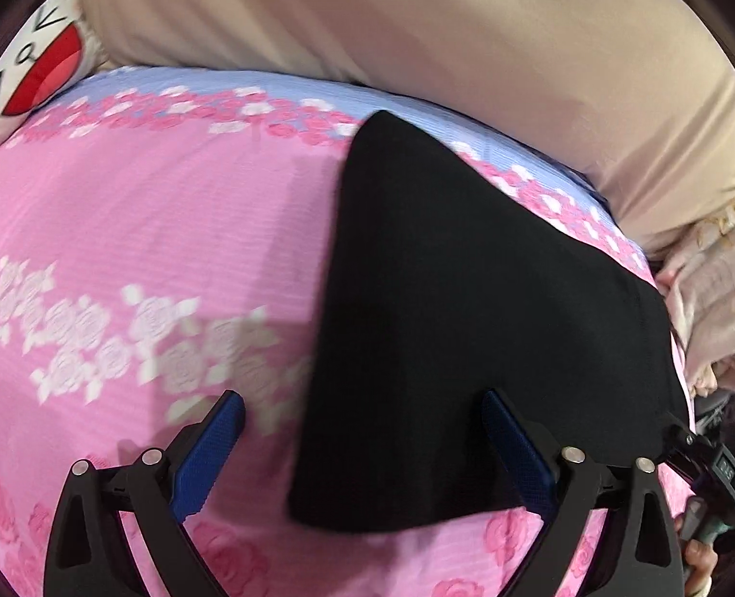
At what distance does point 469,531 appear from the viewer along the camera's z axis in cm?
9.7

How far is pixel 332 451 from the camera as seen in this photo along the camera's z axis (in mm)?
100

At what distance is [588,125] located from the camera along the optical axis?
29.7 cm

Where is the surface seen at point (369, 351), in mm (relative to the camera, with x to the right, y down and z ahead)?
(1, 22, 121)

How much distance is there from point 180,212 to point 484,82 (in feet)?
1.28

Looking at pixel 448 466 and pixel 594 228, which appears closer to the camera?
pixel 448 466

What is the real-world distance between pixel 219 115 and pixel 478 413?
0.33 meters

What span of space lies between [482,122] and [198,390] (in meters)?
0.49

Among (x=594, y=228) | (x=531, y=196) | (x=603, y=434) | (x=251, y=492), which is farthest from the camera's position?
(x=594, y=228)

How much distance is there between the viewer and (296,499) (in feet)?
0.30

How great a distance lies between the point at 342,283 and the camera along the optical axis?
0.14 meters

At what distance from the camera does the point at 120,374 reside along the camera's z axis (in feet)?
0.31

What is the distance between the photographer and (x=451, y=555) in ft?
0.29

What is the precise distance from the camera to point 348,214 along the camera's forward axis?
0.17 meters

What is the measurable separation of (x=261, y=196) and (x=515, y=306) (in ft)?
0.56

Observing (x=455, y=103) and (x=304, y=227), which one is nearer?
(x=304, y=227)

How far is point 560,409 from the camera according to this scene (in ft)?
0.40

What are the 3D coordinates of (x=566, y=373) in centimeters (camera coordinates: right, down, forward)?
(11.1, 4.1, 13.4)

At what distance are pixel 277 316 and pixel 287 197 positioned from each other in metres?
0.09

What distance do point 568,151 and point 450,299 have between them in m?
0.44

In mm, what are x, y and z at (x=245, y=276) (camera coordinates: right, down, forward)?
(-62, -12, 143)

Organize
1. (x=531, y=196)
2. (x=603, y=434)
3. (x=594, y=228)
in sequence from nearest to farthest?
(x=603, y=434), (x=531, y=196), (x=594, y=228)

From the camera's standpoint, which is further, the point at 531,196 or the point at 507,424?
the point at 531,196
